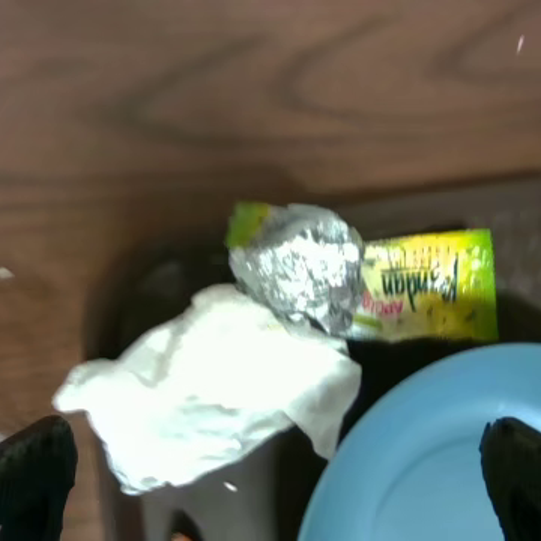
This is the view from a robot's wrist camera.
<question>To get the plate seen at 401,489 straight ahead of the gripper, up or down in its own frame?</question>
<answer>down</answer>
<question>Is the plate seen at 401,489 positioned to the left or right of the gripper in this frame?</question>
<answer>right</answer>
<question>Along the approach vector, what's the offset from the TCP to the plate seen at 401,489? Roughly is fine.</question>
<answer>4 in</answer>
